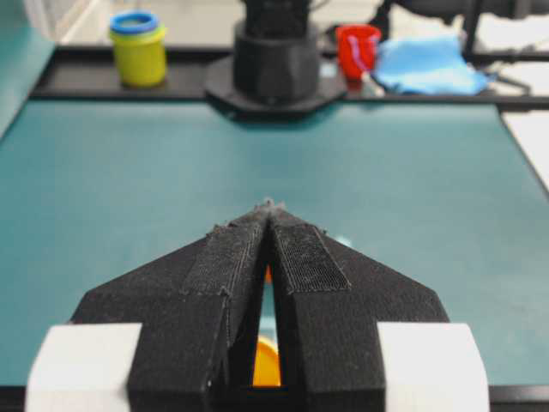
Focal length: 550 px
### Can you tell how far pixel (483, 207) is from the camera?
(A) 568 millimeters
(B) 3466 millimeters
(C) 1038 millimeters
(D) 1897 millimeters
A

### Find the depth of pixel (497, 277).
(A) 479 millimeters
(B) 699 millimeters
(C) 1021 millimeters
A

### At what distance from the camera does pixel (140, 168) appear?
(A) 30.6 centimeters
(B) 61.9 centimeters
B

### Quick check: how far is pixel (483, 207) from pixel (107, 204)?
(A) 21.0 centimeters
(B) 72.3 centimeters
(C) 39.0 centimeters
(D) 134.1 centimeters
C

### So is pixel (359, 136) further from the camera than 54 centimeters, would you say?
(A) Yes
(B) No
A

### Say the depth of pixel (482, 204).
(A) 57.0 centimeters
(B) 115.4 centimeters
A

